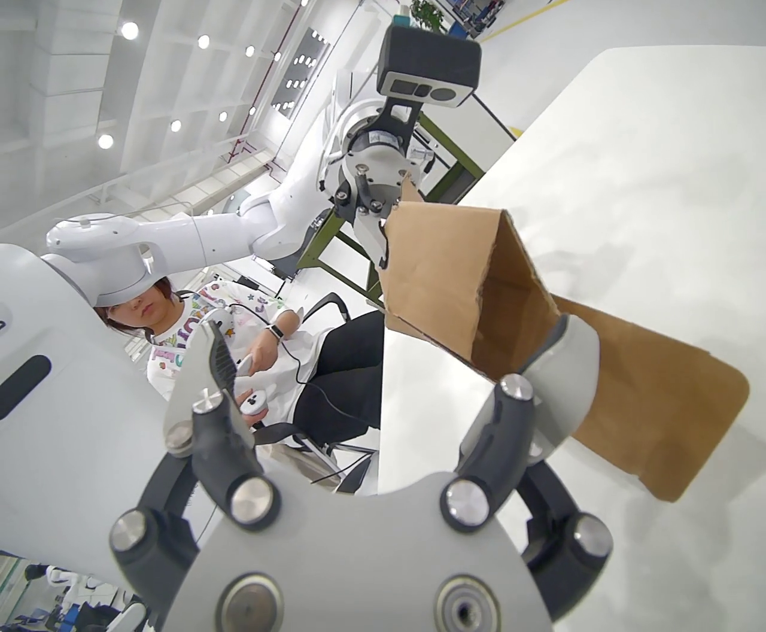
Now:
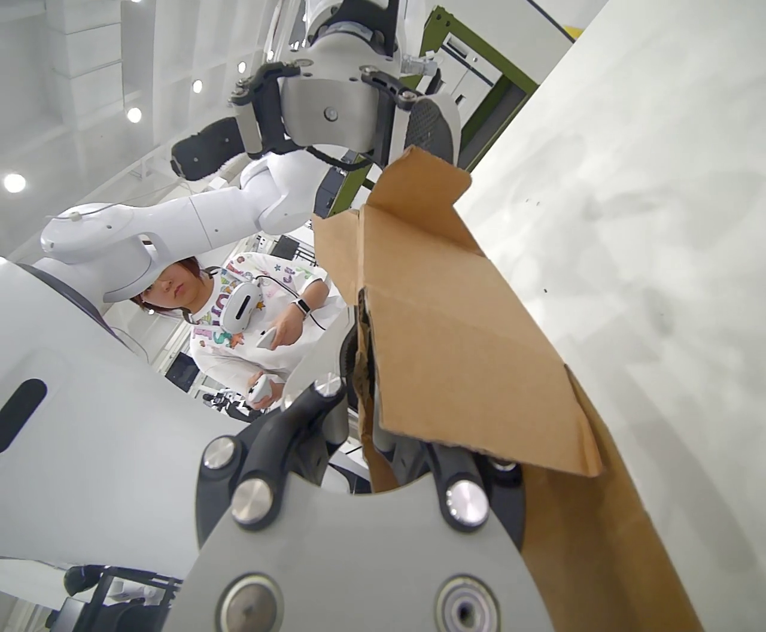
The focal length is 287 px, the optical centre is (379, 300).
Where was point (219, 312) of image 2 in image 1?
[186, 335]
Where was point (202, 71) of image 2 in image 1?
[183, 113]
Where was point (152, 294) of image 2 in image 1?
[119, 311]
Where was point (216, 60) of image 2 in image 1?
[198, 106]
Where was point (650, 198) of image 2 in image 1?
[552, 249]
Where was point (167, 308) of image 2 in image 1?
[130, 326]
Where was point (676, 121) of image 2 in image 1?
[569, 202]
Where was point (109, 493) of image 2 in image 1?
[86, 481]
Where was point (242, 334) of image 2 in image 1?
hidden
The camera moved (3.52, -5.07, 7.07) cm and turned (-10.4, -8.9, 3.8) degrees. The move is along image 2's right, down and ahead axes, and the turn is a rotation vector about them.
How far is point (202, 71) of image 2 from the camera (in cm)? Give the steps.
In image 1: (183, 113)
Lens distortion: too large to triangulate
Depth by eye ≈ 411.2 cm
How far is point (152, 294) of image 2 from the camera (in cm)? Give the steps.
In image 1: (119, 311)
Lens distortion: too large to triangulate
Depth by eye ≈ 68.6 cm
